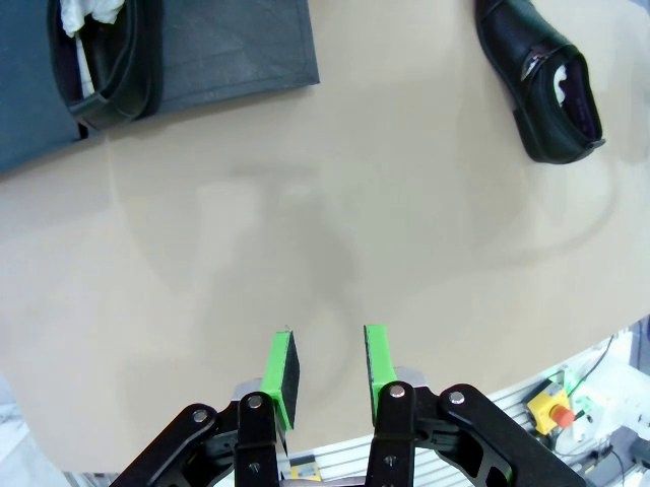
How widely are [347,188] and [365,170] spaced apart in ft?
0.085

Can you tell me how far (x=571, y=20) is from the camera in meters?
0.393

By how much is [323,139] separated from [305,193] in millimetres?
59

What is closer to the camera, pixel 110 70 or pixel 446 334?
pixel 110 70

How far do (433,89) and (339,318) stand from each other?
0.275m

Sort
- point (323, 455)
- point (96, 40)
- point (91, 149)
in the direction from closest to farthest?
point (96, 40)
point (91, 149)
point (323, 455)

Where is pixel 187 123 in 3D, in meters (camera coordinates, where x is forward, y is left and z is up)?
(0.342, 0.141, 0.128)

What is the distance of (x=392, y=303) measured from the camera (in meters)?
0.399

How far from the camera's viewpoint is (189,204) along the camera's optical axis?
1.159 feet

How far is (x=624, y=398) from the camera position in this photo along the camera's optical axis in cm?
50.0

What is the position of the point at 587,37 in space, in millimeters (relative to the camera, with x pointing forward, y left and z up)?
(400, -407, 331)

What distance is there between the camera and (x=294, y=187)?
0.368 m

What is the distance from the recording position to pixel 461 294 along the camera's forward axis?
41.1cm

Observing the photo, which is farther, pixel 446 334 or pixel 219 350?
pixel 446 334

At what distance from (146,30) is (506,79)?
0.383 meters

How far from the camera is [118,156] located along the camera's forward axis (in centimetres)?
33.4

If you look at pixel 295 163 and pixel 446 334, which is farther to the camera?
pixel 446 334

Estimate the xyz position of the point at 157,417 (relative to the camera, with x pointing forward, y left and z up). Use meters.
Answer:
(0.374, 0.199, -0.199)

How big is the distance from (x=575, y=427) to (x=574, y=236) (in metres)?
0.508

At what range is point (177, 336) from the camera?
367mm

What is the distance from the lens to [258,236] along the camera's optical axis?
36.8cm

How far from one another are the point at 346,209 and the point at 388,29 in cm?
21.2

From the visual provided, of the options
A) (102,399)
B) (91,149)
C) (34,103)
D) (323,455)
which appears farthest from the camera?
(323,455)
